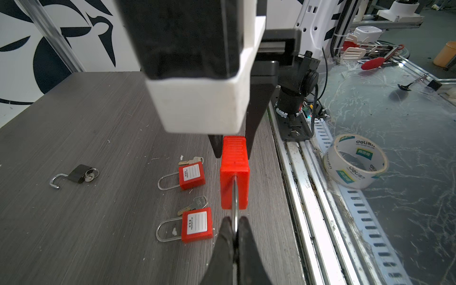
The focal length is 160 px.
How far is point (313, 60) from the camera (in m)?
0.317
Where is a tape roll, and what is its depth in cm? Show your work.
Pixel: (353, 177)
Opposite edges: (341, 184), (370, 140)
Size in the image = √((370 − 341)² + (184 − 140)²) = 53 px
Actual size ≈ 9.8 cm
Distance from the camera = focal length × actual size / size in the image = 160 × 9.8 / 53 = 29.6 cm
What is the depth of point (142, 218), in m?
0.269
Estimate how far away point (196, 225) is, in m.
0.244
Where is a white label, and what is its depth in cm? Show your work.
Pixel: (197, 220)
Opposite edges: (187, 223), (207, 222)
Size in the image = √((207 − 187)² + (223 − 222)²) = 20 px
Actual size ≈ 3.0 cm
Distance from the camera = focal length × actual size / size in the image = 160 × 3.0 / 20 = 24.0 cm
